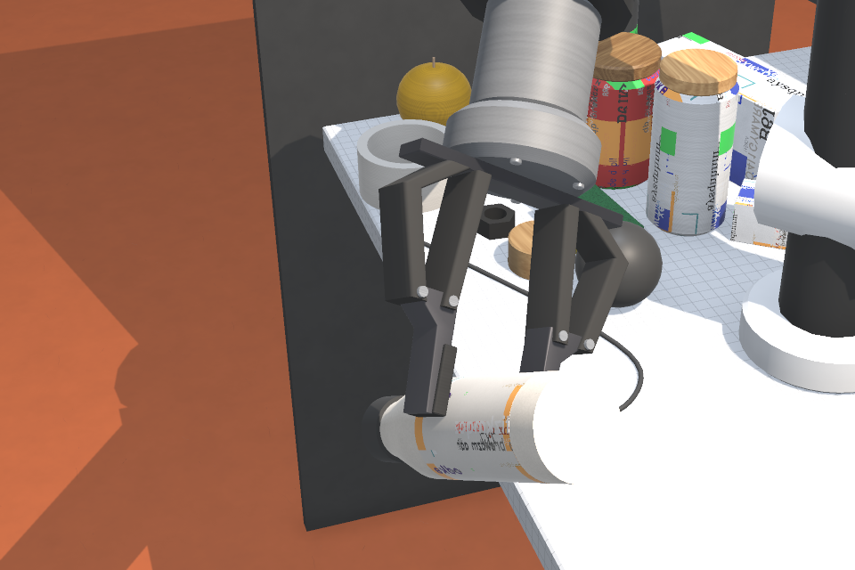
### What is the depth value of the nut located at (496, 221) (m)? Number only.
1.26

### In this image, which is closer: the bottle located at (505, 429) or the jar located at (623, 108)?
bottle

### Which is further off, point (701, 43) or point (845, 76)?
point (701, 43)

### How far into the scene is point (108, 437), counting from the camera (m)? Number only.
2.33

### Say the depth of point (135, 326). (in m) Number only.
2.59

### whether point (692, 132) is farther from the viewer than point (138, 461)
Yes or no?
No.

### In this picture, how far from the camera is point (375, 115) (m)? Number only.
1.79

